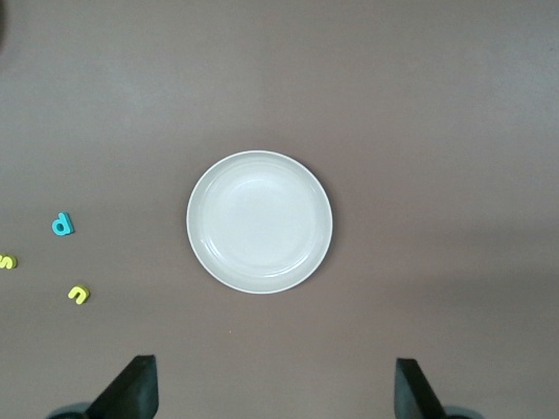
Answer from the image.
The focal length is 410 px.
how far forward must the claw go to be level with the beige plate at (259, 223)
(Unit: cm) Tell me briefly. Roughly 40.7 centimetres.
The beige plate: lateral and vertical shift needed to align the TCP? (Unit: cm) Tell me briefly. Slide 5.1 centimetres left and 0.9 centimetres up.
